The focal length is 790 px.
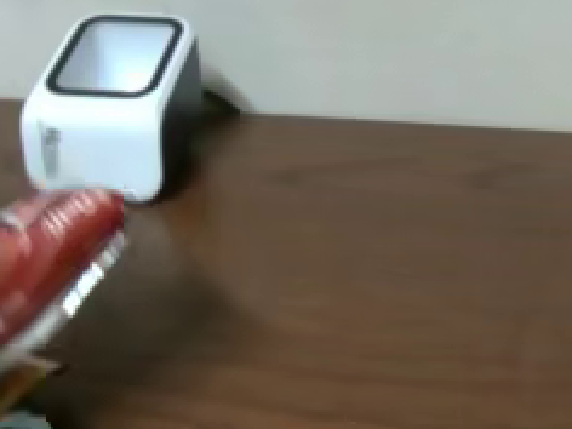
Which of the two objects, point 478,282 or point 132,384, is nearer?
point 132,384

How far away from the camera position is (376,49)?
589 mm

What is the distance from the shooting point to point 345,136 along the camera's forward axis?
0.592 m

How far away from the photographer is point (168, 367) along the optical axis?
0.378m

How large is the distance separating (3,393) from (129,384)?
0.054m

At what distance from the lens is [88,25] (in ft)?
1.824

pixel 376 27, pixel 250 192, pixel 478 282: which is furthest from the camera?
pixel 376 27

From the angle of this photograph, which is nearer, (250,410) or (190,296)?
(250,410)

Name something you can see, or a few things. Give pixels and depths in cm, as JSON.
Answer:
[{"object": "packet", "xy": [25, 258], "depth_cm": 27.6}, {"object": "scanner", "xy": [107, 98], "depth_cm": 49.8}]

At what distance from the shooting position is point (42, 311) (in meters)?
0.277

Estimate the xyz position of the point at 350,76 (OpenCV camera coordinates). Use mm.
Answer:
(51, -105, 604)

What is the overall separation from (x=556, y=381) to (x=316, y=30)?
0.342 meters

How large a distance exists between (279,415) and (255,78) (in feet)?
1.114

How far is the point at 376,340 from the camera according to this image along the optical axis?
38.4 cm

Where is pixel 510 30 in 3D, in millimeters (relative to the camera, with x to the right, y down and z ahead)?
(163, -134, 556)

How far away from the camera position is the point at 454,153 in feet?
1.833

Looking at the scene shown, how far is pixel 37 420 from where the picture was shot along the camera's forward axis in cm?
31.7

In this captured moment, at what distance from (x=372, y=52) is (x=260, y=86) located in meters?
0.093
